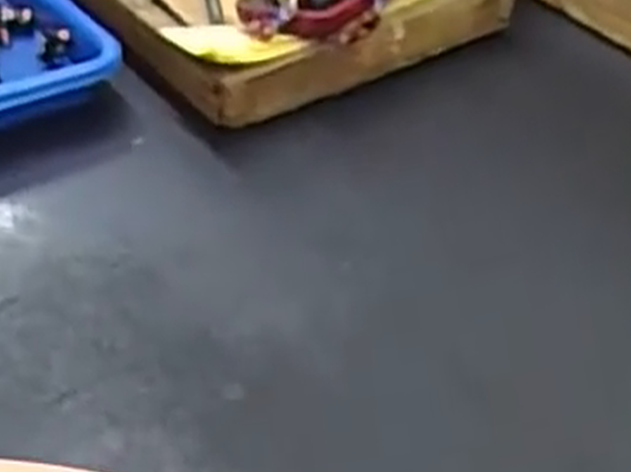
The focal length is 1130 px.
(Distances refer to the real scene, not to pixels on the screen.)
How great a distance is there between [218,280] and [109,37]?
0.753ft

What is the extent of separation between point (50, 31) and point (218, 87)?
15.4cm

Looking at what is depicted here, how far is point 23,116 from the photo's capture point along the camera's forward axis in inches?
28.08

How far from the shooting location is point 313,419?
1.755ft

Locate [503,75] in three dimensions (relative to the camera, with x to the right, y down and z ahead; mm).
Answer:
(129, -109, 780)

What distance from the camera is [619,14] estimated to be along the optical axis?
0.785 m

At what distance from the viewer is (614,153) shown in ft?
2.300

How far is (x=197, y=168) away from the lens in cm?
68.6

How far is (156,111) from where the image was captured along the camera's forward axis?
0.743m

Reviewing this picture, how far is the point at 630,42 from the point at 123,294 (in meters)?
0.405

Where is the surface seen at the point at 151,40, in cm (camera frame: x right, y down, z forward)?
(-10.6, -12.5, 74.4)

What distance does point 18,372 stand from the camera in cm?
54.3

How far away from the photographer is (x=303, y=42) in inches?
28.70

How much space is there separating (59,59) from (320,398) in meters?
0.333

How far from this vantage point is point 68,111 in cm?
72.2

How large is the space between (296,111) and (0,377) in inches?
10.83

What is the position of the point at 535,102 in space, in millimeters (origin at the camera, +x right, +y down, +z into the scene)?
(144, -87, 751)
